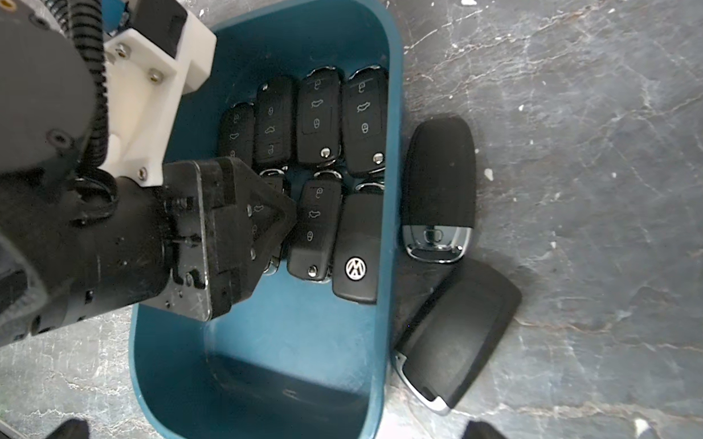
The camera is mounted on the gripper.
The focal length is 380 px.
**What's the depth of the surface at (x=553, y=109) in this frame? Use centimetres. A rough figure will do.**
23 centimetres.

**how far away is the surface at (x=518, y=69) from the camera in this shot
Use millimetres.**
243 millimetres.

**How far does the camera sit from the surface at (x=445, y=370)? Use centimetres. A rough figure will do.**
21 centimetres.

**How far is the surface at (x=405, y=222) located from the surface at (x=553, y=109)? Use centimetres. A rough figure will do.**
10 centimetres.

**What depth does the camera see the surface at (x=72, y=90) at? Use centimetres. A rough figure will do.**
8 centimetres.

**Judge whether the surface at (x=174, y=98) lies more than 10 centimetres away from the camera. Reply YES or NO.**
YES.

